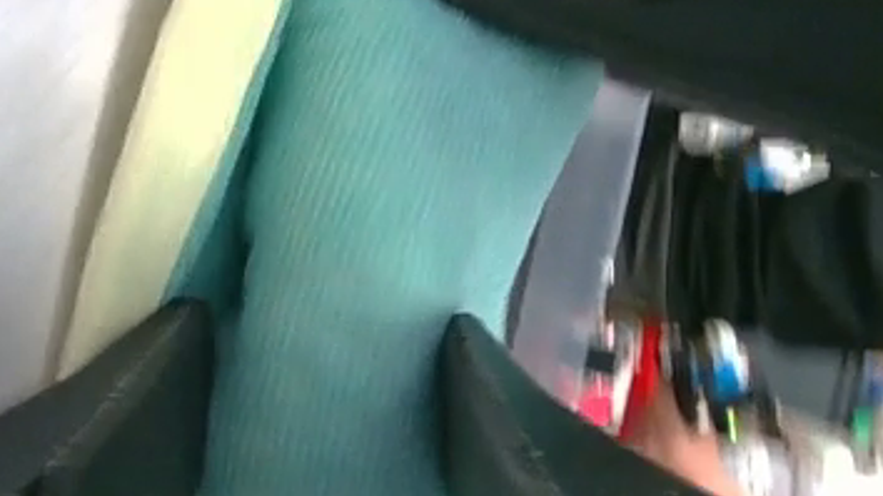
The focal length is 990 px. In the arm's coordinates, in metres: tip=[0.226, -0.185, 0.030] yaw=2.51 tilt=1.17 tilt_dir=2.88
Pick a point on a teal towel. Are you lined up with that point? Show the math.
Teal towel: at (380, 193)
Going straight down, the gripper lands at: (316, 331)
Error right in the picture ~ 0.006 m
Error up in the picture ~ 0.023 m
Picture right, in the arm's axes = (cos(yaw), sin(yaw)) = (cos(2.51), sin(2.51)) = (-0.807, 0.590)
Picture up, in the arm's axes = (-sin(yaw), cos(yaw)) = (-0.590, -0.807)
Move = error right * picture right + error up * picture up = 0.006 * (-0.807, 0.590) + 0.023 * (-0.590, -0.807) = (-0.018, -0.015) m
Target = tip + move = (0.226, -0.185) + (-0.018, -0.015) = (0.208, -0.200) m
Distance to move = sqrt((-0.018)**2 + (-0.015)**2) = 0.023 m
Lined up (within 0.02 m)? 0.023 >= 0.02, so no
